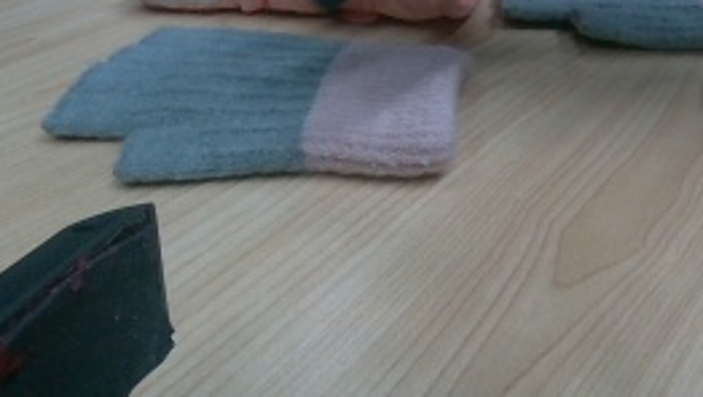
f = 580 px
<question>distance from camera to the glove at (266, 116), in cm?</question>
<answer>22.1</answer>
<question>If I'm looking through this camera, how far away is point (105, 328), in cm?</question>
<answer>8.1</answer>
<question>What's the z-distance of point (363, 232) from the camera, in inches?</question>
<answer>7.3</answer>
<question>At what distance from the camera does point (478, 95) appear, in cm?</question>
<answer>24.6</answer>
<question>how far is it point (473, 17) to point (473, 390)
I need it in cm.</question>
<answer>22.4</answer>
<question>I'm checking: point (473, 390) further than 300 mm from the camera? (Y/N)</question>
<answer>N</answer>
